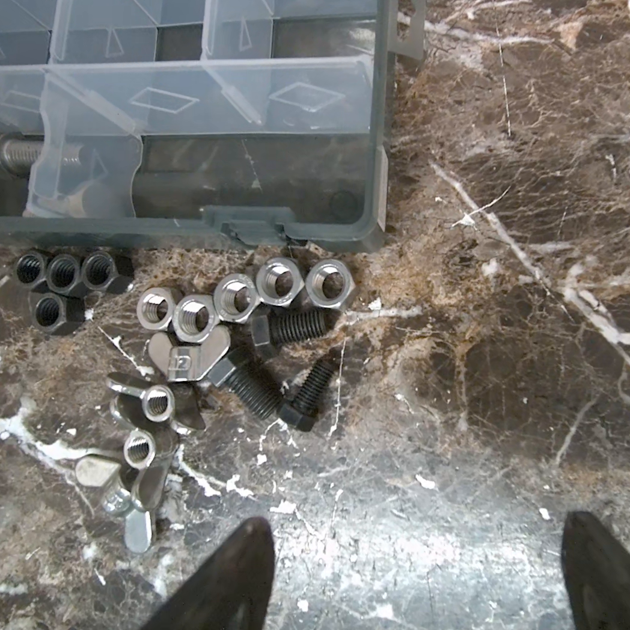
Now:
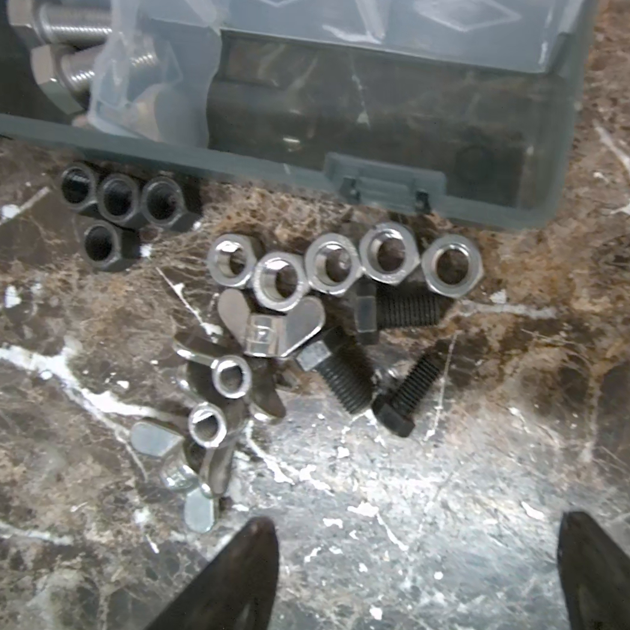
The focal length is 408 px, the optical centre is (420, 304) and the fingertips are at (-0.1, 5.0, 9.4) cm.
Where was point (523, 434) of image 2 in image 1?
[409, 416]
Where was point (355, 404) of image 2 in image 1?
[262, 410]
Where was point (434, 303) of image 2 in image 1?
[318, 315]
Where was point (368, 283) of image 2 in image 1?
[263, 307]
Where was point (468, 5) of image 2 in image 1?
[308, 93]
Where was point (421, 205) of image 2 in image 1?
[283, 235]
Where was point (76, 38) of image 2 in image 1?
[28, 162]
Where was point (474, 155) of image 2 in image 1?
[341, 198]
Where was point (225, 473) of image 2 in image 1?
[160, 496]
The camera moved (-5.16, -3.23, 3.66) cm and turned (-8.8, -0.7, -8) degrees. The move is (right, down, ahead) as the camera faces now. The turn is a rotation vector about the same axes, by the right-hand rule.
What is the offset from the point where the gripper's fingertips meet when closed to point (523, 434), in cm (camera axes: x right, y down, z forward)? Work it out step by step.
In image 1: (409, 416)
Lens distortion: small
Corrected for the turn = (409, 416) rotated by (8.8, 0.7, 8) degrees = (403, 349)
Shift in x = 403 - 523 = -120 px
Pixels from centre = 403 - 420 = -17 px
Depth = (focal length × move right - pixels from centre × move ahead) / shift = (408 × (-5.16) - (-17) × 3.66) / (-120) = (-2105.28 - (-62.22)) / (-120) = -2043.06 / (-120) = 17.0 cm
Right of the camera ≈ 4.3 cm
Down from the camera ≈ 5.1 cm
From the fingertips = (right, down, depth) - fingertips = (4.3, 5.1, 17.0) - (-0.1, 5.0, 9.4) = (4.4, 0.1, 7.6) cm
Would closing now pinch that exact spot? no
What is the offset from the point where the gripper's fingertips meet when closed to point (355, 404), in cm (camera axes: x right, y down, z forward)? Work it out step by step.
In image 1: (262, 410)
Lens distortion: small
Corrected for the turn = (262, 410) rotated by (8.8, 0.7, 8) degrees = (263, 323)
Shift in x = 263 - 355 = -92 px
Pixels from centre = 263 - 420 = -157 px
Depth = (focal length × move right - pixels from centre × move ahead) / shift = (408 × (-5.16) - (-157) × 3.66) / (-92) = (-2105.28 - (-574.62)) / (-92) = -1530.66 / (-92) = 16.6 cm
Right of the camera ≈ -2.7 cm
Down from the camera ≈ 3.8 cm
From the fingertips = (right, down, depth) - fingertips = (-2.7, 3.8, 16.6) - (-0.1, 5.0, 9.4) = (-2.6, -1.2, 7.2) cm
Would closing now pinch that exact spot? no
